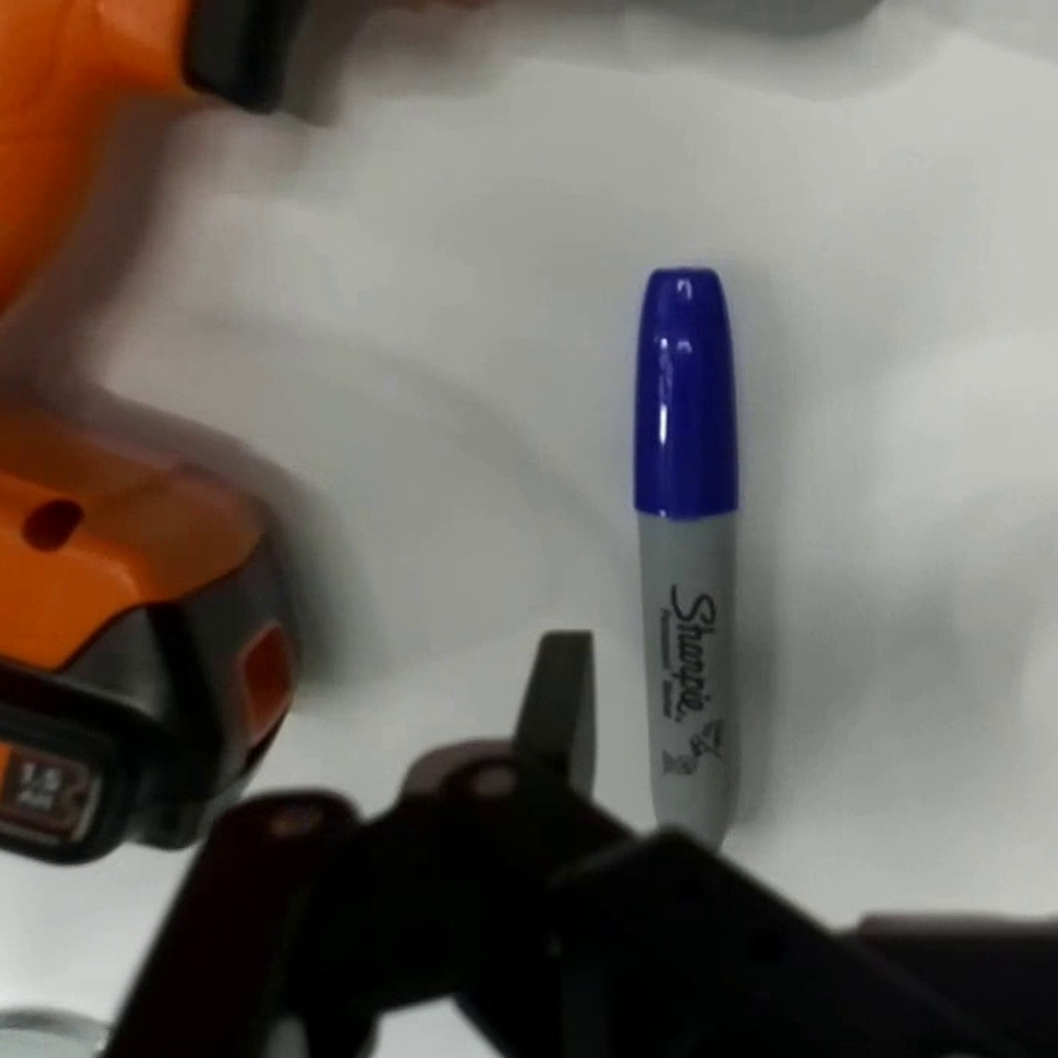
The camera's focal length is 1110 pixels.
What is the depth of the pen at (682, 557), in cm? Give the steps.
Physical size ≈ 2.0 cm
Opposite edges: (640, 557), (735, 557)
Apparent size = 735 − 640 = 95 px
Distance = focal length × physical size ÷ apparent size = 1110 × 2.0 ÷ 95 = 23.4 cm
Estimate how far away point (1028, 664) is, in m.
0.255
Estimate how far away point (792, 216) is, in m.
0.223
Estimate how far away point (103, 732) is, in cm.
17.7
